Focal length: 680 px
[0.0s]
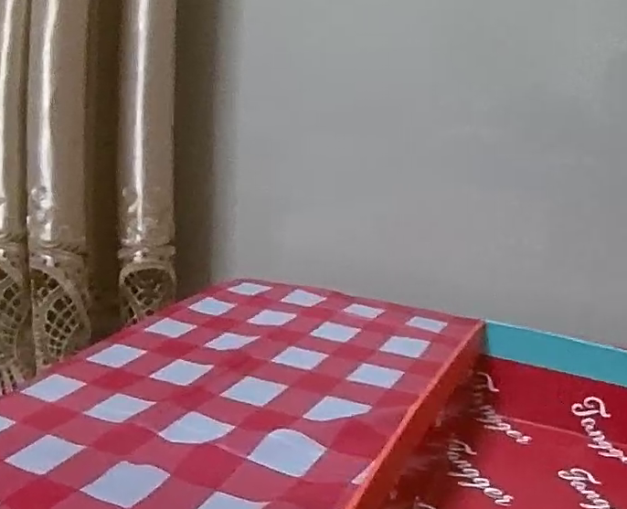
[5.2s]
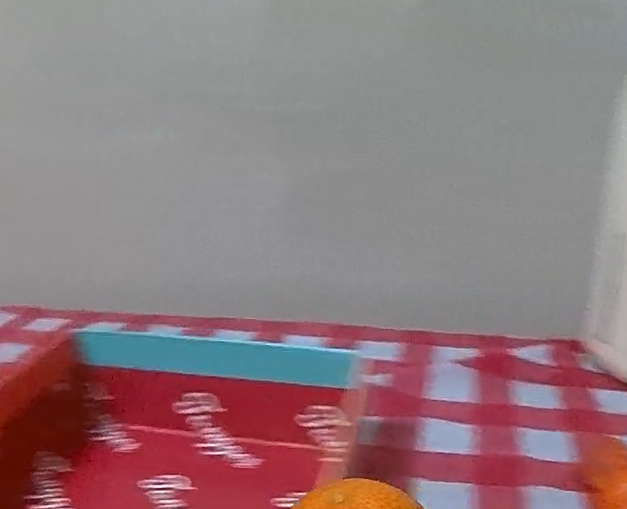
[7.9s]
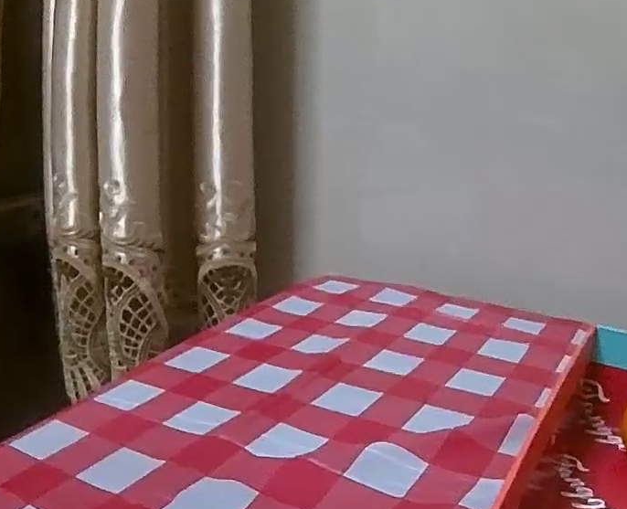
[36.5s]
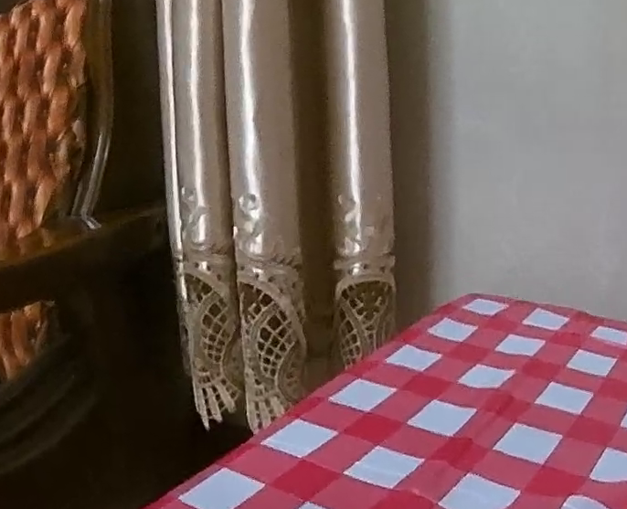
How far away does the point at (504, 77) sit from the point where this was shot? 590 mm
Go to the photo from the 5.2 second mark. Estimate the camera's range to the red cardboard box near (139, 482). 314 mm
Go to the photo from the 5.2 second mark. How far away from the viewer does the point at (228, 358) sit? 349 mm
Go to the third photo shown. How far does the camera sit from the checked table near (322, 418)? 356 mm
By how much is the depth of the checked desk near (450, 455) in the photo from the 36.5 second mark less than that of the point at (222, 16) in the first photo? 338 mm
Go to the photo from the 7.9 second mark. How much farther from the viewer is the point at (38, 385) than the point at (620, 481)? 429 mm
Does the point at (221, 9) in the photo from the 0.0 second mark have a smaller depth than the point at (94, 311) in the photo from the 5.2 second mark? No
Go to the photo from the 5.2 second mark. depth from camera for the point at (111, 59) 567 mm
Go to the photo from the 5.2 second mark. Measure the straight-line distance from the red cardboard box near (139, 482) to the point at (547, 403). 247 mm
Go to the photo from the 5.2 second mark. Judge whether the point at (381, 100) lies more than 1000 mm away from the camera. No
